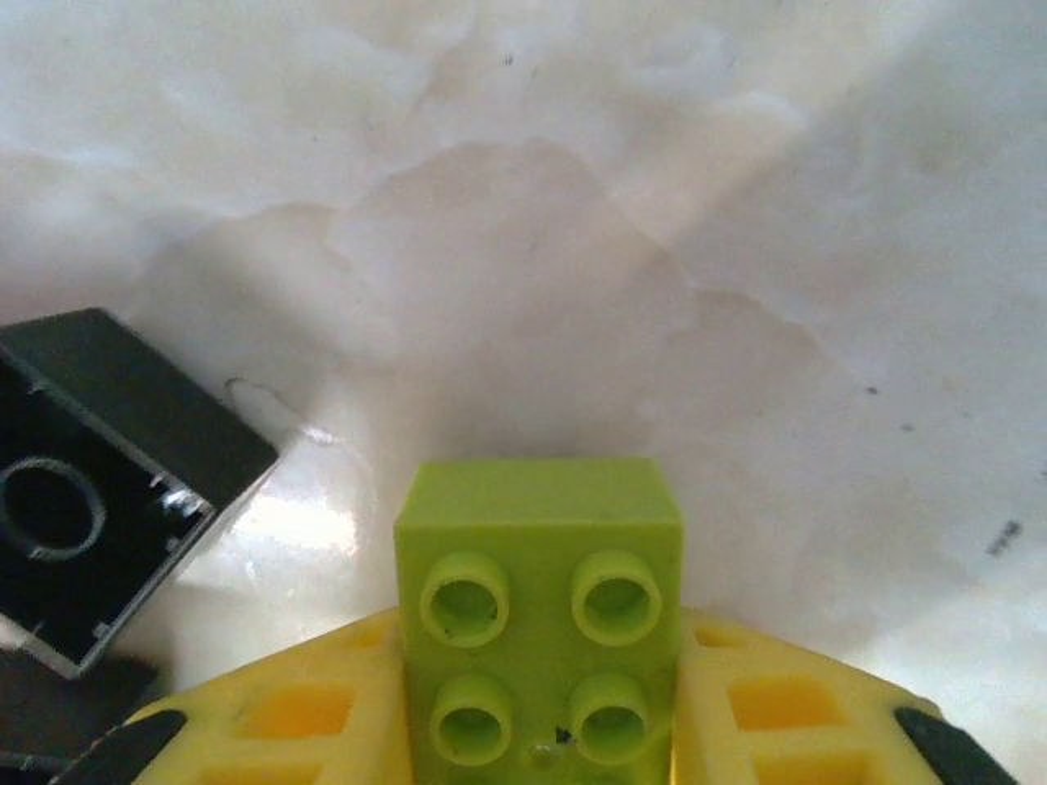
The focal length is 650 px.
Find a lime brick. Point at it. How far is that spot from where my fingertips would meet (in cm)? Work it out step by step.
Where the fingertips would meet: at (528, 642), depth ≈ 9.3 cm
Lime brick: at (540, 565), depth ≈ 7.2 cm
Ahead = object depth - fingertip depth = 7.2 - 9.3 = -2.1 cm
Right of the fingertips ≈ 0.1 cm
Down from the fingertips ≈ -1.7 cm
Straight-line distance = √(ahead² + right² + down²) = √((-2.1)² + 0.1² + (-1.7)²) = 2.7 cm
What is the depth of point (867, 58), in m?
0.080
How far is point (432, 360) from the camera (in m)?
0.092
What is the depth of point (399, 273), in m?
0.089
